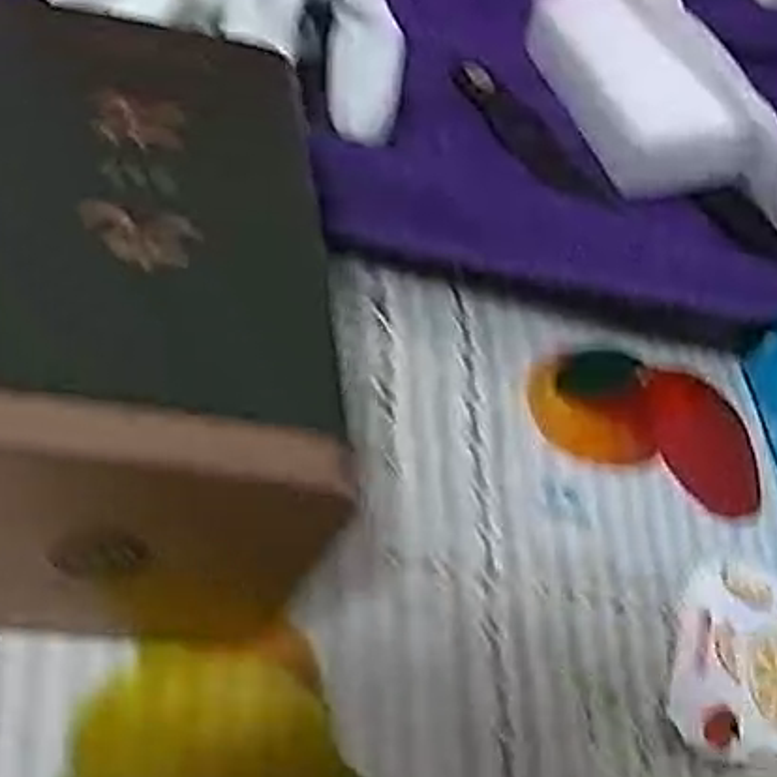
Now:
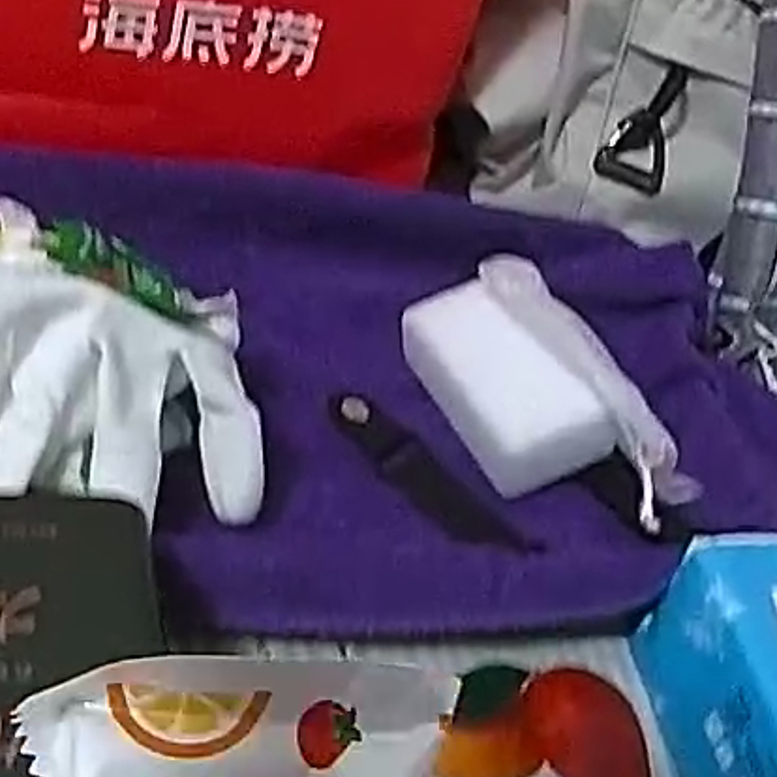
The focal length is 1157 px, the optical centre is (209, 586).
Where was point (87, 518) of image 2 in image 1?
[237, 59]
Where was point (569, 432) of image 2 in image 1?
[703, 141]
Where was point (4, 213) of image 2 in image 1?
out of view
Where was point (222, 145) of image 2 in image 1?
out of view
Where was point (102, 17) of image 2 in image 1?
out of view
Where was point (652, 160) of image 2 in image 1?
out of view
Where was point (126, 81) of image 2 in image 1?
out of view
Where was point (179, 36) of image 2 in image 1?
out of view
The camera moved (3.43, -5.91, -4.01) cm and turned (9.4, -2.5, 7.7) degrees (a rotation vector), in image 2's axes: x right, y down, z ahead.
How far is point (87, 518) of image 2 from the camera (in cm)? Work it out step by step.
Same point in image 1: (237, 59)
Lens distortion: too large to triangulate
Estimated depth ≈ 29.0 cm
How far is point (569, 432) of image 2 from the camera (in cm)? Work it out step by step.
Same point in image 1: (703, 141)
Lens distortion: too large to triangulate
Estimated depth ≈ 39.4 cm
